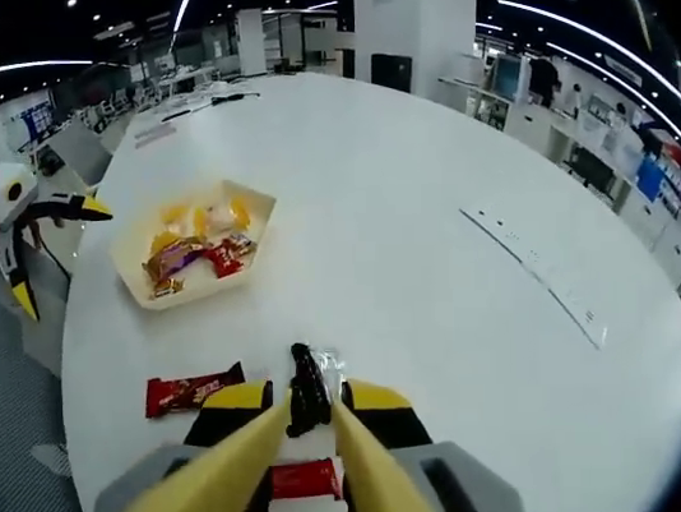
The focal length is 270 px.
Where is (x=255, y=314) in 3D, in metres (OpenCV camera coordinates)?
(-0.080, 0.056, 0.242)

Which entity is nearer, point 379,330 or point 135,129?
point 379,330

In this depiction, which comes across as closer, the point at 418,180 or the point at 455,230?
the point at 455,230

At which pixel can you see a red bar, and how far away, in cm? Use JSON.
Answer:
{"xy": [193, 392], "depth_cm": 17.0}

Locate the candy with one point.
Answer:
(306, 393)

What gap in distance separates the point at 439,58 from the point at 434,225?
2.849 meters

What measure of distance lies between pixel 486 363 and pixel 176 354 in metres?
0.291

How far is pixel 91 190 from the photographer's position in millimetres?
815

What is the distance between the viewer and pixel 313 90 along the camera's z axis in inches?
39.38

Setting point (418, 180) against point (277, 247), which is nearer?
point (277, 247)

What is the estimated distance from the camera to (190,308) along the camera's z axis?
24.1cm

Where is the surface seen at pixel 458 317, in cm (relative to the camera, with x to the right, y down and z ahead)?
(12.0, 6.0, 24.9)

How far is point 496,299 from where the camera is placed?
265mm

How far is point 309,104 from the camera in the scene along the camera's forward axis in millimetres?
799

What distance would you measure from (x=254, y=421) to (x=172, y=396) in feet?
0.508

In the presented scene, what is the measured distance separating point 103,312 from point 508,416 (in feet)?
1.449

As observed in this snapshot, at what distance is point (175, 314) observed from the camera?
233 mm

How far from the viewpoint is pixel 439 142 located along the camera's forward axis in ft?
1.908

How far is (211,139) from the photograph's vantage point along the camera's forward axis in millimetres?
577
